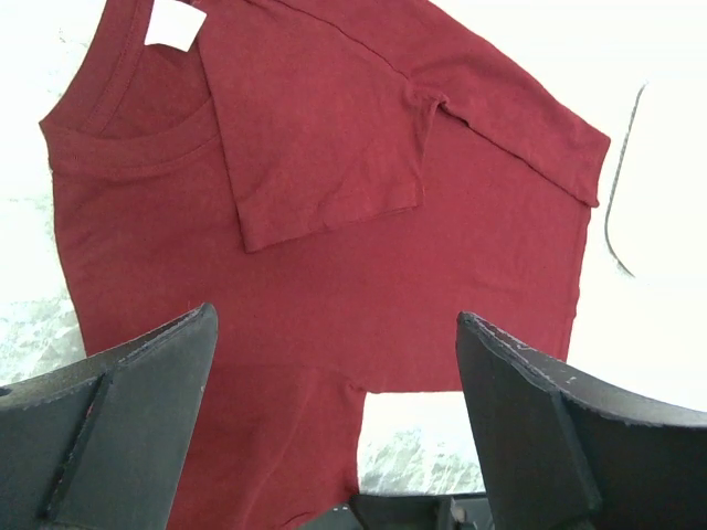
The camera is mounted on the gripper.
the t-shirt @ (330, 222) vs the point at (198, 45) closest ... the point at (198, 45)
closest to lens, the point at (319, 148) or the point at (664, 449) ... the point at (664, 449)
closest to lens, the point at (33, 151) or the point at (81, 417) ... the point at (81, 417)
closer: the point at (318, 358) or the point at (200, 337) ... the point at (200, 337)
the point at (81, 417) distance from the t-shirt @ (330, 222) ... 28.7 centimeters
